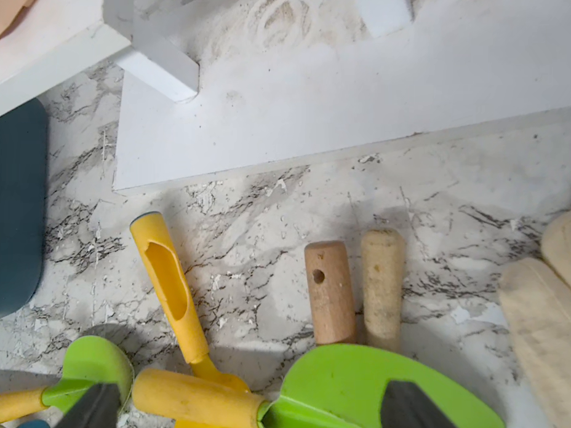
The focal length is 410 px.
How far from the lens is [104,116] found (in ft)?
1.266

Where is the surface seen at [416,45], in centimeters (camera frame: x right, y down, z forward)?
(7.6, -9.3, 24.6)

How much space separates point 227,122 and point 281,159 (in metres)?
0.055

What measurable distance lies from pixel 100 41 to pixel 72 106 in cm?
30.5

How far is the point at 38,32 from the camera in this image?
6.40 inches

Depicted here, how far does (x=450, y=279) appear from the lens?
233 mm

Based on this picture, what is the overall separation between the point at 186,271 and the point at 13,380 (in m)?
0.217

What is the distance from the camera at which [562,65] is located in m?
0.215

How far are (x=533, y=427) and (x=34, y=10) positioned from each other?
0.285 metres

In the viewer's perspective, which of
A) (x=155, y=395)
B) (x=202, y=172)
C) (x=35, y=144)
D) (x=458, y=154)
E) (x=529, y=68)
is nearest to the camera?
(x=529, y=68)

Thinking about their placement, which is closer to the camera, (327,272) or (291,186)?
(327,272)

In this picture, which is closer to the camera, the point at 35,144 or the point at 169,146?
the point at 169,146

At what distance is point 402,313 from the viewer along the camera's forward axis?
0.785 ft

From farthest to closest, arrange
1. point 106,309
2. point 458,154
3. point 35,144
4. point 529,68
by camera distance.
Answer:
point 35,144, point 106,309, point 458,154, point 529,68

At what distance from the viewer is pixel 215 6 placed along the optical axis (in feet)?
1.062

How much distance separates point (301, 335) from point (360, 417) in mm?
62

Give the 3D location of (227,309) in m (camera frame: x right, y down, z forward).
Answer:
(-0.041, 0.060, 0.288)

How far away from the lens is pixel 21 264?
0.356m

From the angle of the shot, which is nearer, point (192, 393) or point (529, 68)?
point (529, 68)

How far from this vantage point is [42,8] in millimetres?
164

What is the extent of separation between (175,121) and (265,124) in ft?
0.277

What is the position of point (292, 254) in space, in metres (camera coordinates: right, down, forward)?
(0.003, 0.023, 0.274)

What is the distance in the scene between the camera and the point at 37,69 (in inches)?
6.48
